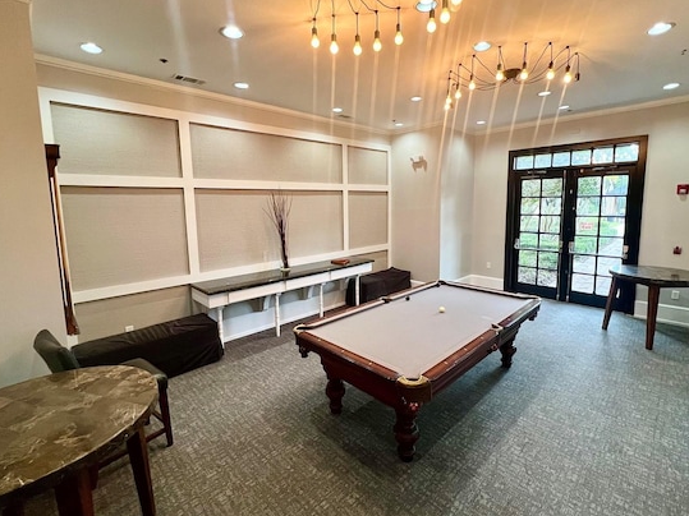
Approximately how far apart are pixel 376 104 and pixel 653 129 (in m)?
3.69

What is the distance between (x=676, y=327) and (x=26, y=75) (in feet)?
22.4

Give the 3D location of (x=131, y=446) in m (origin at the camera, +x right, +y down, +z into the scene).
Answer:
(-1.09, 0.96, 1.85)

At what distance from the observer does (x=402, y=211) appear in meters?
5.91

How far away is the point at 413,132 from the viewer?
5573 millimetres

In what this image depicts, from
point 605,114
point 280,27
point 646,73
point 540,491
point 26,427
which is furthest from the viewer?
point 605,114

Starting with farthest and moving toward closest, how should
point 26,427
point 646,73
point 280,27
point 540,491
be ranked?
point 646,73, point 280,27, point 540,491, point 26,427

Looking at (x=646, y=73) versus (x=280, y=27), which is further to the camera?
(x=646, y=73)

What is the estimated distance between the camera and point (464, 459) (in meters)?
2.17

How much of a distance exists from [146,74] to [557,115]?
535 centimetres

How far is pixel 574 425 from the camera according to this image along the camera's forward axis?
2414 millimetres

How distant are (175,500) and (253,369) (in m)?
1.50

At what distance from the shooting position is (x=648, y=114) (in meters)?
4.09

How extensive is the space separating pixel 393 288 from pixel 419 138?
258 cm

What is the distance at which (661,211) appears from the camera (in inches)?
162

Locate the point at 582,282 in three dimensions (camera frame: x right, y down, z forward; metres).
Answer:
(3.71, 0.38, 4.98)

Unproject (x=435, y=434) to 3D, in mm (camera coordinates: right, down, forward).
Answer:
(656, 1250, 2405)

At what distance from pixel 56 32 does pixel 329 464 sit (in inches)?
141

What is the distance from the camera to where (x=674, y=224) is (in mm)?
4052

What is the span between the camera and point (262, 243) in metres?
4.49

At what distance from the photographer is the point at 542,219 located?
5.24 metres

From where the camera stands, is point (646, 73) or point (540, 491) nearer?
point (540, 491)

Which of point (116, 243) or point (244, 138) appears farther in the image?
point (244, 138)
